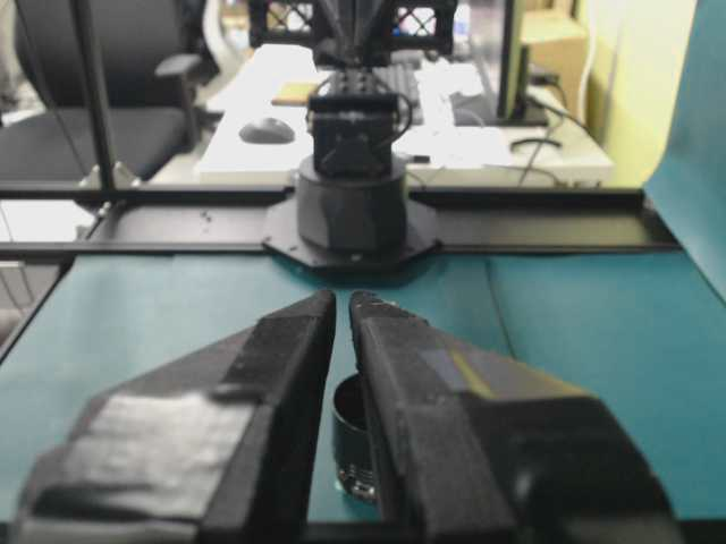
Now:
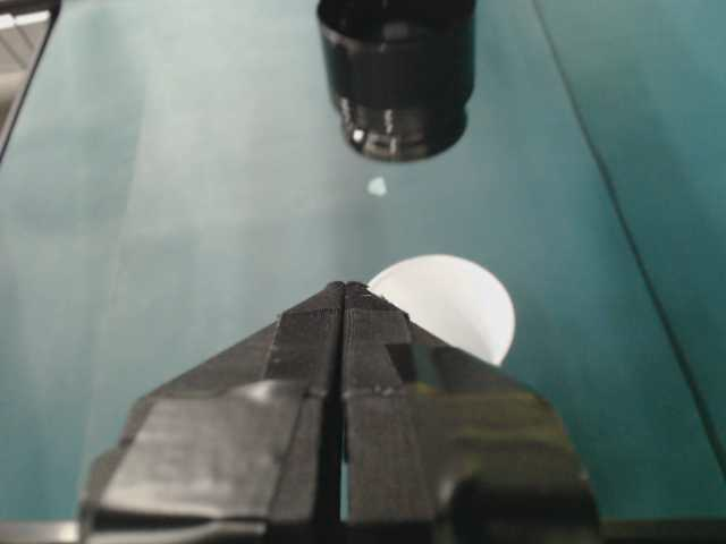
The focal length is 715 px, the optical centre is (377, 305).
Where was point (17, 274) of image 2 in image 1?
out of view
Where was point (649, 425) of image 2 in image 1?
out of view
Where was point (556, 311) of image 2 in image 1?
out of view
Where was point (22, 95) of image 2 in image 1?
[14, 338]
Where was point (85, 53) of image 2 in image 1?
[85, 309]
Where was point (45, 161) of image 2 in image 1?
[20, 405]
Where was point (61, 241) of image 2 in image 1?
[14, 490]
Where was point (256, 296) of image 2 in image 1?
out of view
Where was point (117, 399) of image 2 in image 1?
out of view
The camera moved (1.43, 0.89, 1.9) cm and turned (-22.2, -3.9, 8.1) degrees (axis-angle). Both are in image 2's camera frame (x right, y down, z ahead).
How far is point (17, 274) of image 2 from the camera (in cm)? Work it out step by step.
Match in image 1: out of view, so can't triangulate
Estimated depth ~ 49.0 cm
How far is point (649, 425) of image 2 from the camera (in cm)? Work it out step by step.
Match in image 1: out of view, so can't triangulate
Estimated depth ~ 36.1 cm
